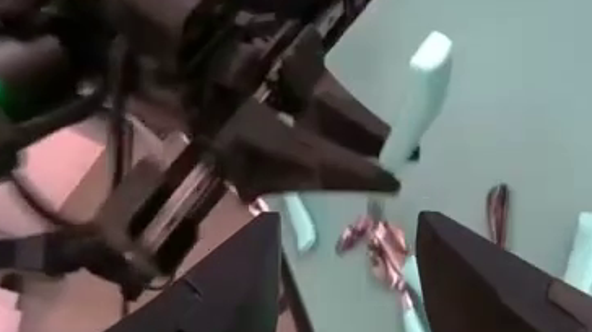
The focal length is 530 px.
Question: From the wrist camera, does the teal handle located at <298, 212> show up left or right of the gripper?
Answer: Left

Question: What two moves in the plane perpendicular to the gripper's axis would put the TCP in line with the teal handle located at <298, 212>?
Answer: Left by 2.5 cm, then down by 19.3 cm

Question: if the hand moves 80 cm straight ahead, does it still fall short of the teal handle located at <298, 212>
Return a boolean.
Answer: False

